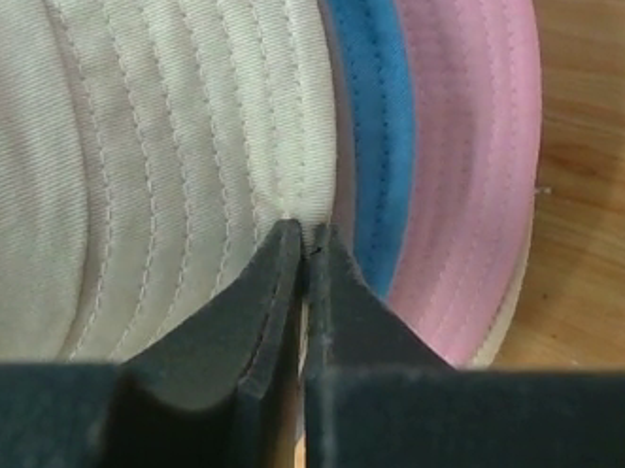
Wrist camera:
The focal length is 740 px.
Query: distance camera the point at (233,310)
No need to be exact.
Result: ~10 cm
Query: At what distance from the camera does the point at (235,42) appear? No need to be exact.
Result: ~15 cm
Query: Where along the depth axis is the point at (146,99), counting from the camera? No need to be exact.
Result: ~15 cm
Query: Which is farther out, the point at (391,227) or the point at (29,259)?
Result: the point at (391,227)
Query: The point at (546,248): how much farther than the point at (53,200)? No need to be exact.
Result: ~14 cm
